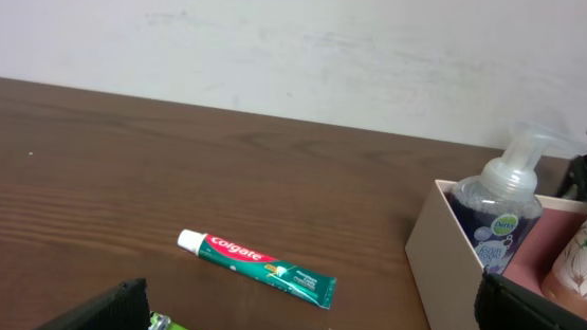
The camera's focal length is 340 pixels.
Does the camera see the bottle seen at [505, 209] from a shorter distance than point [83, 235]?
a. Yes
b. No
a. Yes
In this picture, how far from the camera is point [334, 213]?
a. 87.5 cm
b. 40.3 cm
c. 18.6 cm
b. 40.3 cm
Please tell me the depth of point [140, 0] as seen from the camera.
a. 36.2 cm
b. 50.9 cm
b. 50.9 cm
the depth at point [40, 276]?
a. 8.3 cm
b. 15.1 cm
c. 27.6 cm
c. 27.6 cm
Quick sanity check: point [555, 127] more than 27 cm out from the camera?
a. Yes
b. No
a. Yes
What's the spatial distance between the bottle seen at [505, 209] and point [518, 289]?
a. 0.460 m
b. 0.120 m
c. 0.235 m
c. 0.235 m
